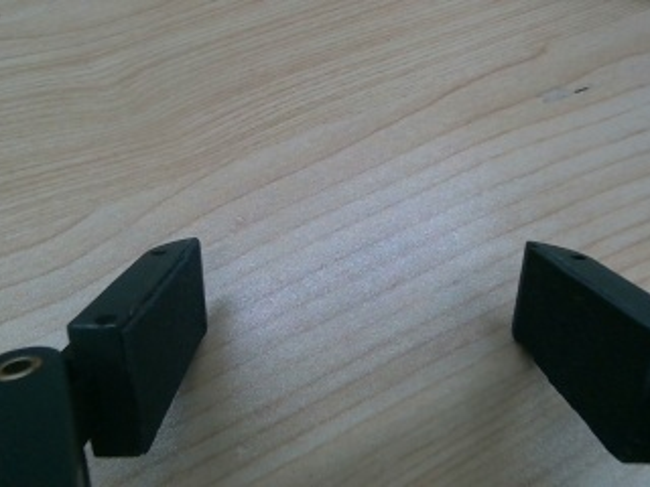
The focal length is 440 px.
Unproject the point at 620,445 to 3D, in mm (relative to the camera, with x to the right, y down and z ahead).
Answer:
(44, 30, 66)

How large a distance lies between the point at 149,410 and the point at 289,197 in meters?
0.069

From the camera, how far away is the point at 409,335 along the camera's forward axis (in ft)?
0.343

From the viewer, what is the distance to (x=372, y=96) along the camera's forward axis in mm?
142

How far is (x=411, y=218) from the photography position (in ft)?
0.394

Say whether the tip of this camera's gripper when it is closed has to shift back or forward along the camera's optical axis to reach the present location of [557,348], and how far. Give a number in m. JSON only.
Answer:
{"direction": "back", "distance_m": 0.035}

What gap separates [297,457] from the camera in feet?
0.301

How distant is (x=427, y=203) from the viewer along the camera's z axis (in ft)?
0.402

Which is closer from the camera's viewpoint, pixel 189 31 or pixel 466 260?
pixel 466 260

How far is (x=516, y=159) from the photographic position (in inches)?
5.15

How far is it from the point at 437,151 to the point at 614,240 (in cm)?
5.3

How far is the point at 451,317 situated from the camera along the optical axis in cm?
10.7

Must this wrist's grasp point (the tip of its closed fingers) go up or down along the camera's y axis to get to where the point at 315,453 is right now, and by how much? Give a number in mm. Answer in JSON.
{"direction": "down", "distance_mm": 36}

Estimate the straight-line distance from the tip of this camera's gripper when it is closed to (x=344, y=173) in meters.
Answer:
0.031

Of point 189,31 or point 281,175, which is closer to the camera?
point 281,175

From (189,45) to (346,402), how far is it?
5.09 inches

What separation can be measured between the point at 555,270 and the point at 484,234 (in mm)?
42

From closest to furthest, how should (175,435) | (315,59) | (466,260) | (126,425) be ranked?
(126,425) < (175,435) < (466,260) < (315,59)

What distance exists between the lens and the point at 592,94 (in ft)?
0.472

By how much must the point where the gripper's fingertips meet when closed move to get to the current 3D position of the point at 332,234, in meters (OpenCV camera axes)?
(-0.006, -0.010, 0.004)

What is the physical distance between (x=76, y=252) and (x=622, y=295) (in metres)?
0.120

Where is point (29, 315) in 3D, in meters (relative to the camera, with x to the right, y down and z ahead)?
(-0.072, 0.018, 0.105)

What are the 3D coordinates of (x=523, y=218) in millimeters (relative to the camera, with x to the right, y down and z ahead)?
(54, -7, 121)

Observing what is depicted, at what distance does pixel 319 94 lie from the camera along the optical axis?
14.2 centimetres

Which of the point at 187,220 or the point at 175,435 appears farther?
the point at 187,220

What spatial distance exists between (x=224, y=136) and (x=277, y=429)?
0.084 meters

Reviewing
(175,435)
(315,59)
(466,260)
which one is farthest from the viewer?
(315,59)
